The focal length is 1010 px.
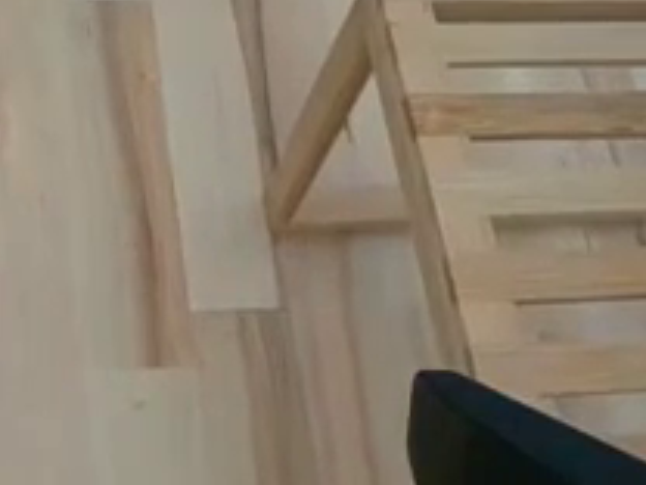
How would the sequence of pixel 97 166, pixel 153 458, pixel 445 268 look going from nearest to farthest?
pixel 445 268, pixel 153 458, pixel 97 166

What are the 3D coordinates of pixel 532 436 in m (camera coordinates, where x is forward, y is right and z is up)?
(0.093, 0.017, -0.017)

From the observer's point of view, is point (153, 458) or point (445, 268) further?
point (153, 458)

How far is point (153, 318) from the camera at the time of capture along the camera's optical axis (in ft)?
1.45

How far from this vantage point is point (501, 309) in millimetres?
294

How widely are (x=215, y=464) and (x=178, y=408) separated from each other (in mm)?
28

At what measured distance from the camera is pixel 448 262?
297 millimetres

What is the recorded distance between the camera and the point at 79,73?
1.607 feet

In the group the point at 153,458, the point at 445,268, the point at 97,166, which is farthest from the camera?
the point at 97,166

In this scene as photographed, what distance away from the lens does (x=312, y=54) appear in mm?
532

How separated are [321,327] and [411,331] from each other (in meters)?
0.04

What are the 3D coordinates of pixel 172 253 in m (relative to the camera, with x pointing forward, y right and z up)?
(0.460, -0.070, -0.005)

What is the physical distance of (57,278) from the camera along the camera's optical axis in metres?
0.44

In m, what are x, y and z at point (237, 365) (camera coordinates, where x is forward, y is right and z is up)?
(0.445, -0.039, -0.054)

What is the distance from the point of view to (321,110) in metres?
0.40

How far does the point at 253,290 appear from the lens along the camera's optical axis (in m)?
0.46

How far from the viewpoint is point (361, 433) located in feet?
1.47

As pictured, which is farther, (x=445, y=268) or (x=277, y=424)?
(x=277, y=424)

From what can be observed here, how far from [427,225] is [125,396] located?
176mm

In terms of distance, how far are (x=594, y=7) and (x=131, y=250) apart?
0.707 feet

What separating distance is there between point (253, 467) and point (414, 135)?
0.582ft

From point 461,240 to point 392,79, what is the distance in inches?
2.35
